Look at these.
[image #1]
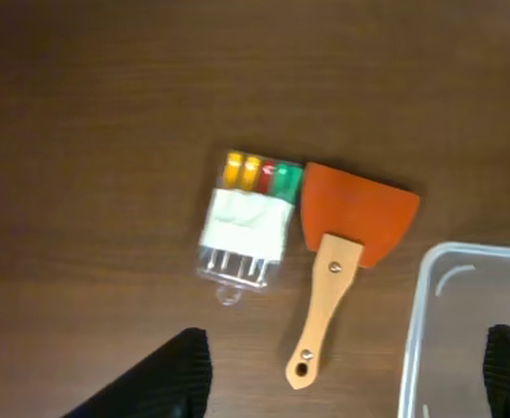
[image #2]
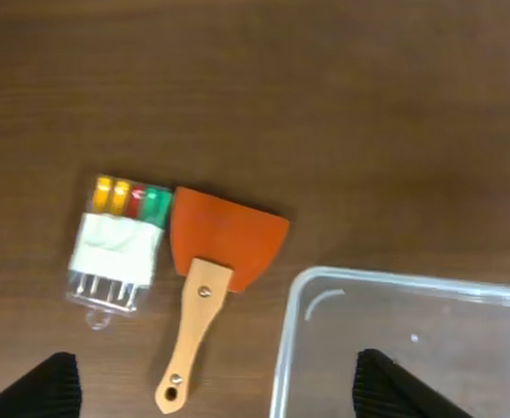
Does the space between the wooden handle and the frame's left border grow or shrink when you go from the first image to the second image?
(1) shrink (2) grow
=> (1) shrink
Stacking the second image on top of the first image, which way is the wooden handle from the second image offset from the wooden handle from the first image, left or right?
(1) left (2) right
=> (1) left
